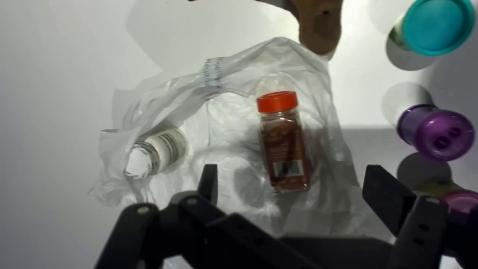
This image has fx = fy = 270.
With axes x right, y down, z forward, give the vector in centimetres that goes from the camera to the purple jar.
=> (16.9, -0.3, 23.8)
